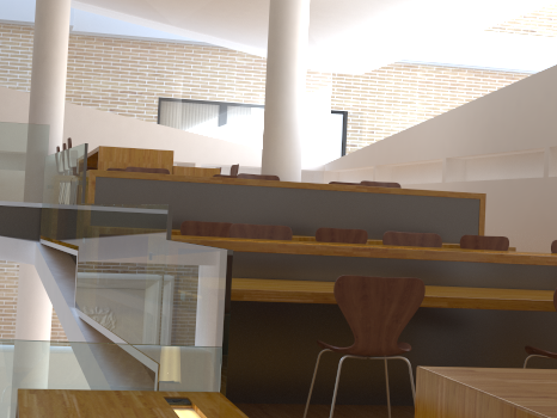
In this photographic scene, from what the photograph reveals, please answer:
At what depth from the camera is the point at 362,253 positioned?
5.38m

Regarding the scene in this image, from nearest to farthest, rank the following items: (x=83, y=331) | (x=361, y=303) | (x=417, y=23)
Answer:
(x=361, y=303) < (x=83, y=331) < (x=417, y=23)

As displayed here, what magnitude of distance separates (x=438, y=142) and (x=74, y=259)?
425cm

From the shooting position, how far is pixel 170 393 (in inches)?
157

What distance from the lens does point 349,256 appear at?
5.37 m

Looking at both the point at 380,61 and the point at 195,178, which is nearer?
the point at 195,178

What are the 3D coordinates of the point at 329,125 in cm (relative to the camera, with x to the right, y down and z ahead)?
(76, -125, 1589)

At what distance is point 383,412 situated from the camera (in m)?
5.16

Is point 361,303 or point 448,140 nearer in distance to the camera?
point 361,303

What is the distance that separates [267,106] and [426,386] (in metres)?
9.13

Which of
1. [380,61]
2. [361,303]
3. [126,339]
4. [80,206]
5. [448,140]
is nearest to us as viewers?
[361,303]

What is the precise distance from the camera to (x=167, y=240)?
5095mm

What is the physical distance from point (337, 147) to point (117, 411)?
12053mm

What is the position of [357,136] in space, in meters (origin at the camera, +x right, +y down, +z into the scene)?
(1.09, -1.00, 14.57)

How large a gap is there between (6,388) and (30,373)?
0.10 m

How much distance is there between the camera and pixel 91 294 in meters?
7.15

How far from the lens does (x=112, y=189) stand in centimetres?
789

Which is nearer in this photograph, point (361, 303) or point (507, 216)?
point (361, 303)

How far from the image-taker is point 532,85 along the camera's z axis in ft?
31.2

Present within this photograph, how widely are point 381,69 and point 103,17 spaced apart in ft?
13.7

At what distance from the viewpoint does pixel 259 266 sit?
5.26 metres

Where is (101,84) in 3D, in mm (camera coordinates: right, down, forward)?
(-2543, -1789, 15034)

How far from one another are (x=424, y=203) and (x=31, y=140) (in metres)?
4.00
